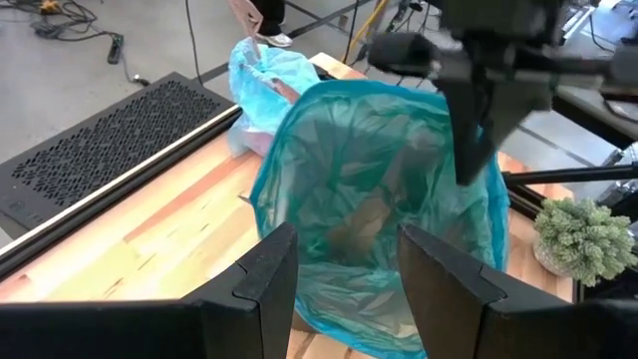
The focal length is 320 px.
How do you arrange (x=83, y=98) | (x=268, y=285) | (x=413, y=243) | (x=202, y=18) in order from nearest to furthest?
(x=268, y=285), (x=413, y=243), (x=83, y=98), (x=202, y=18)

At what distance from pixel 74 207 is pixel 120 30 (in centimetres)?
213.6

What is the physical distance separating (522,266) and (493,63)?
1.810 feet

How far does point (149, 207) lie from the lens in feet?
1.668

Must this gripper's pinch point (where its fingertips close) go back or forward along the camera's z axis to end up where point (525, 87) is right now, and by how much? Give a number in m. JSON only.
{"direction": "forward", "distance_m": 0.092}

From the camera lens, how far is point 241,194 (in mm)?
568

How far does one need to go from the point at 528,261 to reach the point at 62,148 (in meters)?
1.056

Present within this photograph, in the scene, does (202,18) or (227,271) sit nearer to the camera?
(227,271)

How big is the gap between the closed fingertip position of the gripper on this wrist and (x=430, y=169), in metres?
0.164

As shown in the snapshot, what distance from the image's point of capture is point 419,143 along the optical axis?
251 mm

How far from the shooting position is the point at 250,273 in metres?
0.068

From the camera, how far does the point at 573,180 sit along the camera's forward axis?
1.969 feet

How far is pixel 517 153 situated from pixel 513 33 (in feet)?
7.676

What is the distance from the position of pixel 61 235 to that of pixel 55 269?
0.048 meters

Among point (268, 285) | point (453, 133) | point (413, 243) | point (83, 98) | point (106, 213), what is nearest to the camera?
point (268, 285)

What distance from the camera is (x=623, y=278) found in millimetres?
656

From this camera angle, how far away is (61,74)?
1700 mm

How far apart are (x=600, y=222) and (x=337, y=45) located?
2.407 metres

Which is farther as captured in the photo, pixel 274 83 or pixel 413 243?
pixel 274 83

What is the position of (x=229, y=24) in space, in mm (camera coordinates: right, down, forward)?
(-708, -1221, 2476)

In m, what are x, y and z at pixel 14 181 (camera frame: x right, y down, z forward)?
(-0.650, -0.002, 0.676)

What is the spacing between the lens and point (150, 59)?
197.0 centimetres

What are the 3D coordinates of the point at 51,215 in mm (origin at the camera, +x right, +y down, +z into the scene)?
(-550, 67, 650)

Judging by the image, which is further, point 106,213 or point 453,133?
point 106,213

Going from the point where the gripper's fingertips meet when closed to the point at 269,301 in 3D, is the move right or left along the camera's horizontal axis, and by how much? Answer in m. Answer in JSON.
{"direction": "left", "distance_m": 0.021}

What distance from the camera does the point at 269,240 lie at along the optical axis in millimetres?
88

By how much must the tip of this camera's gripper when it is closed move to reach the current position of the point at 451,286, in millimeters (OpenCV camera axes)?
(18, 3, -40)
